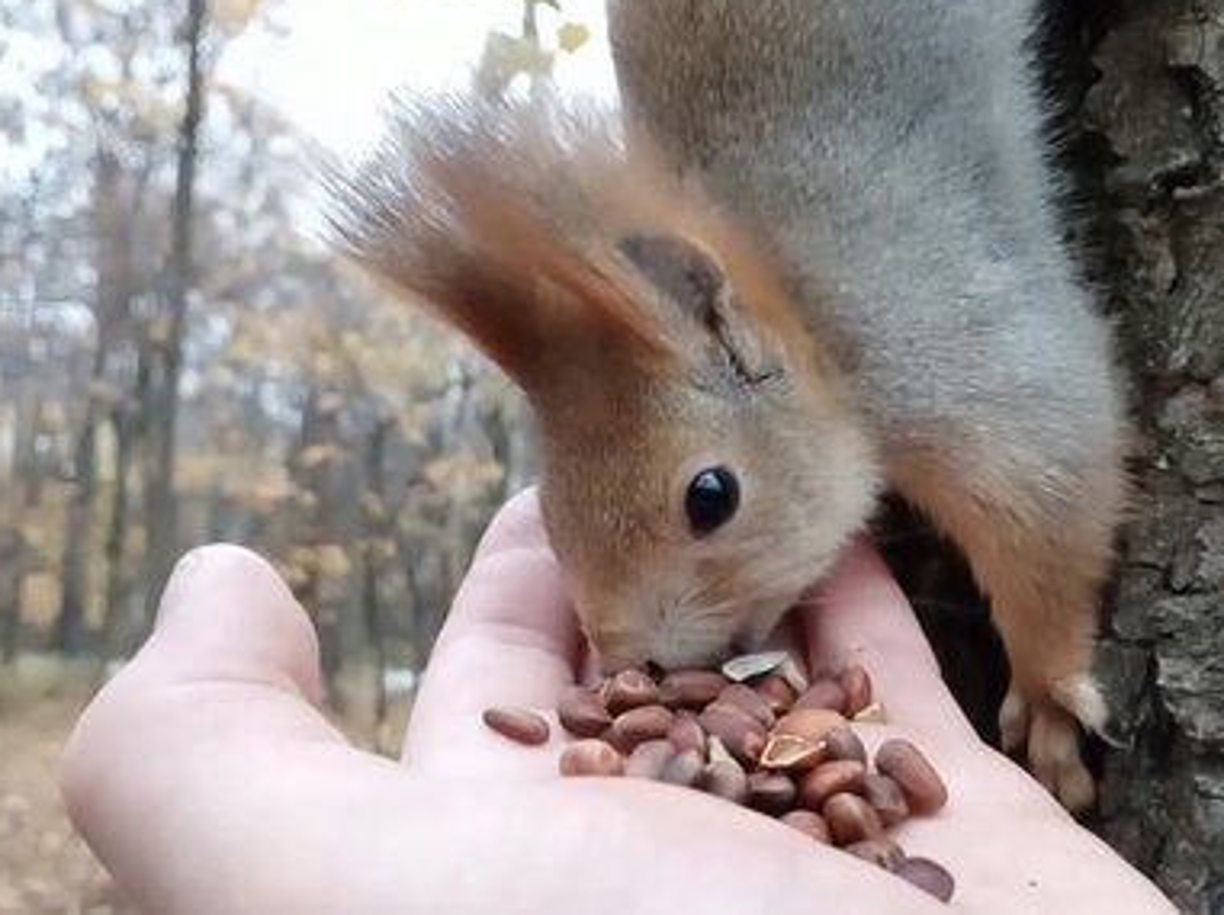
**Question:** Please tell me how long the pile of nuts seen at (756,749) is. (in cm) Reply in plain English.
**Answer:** Estimated 6.0 cm.

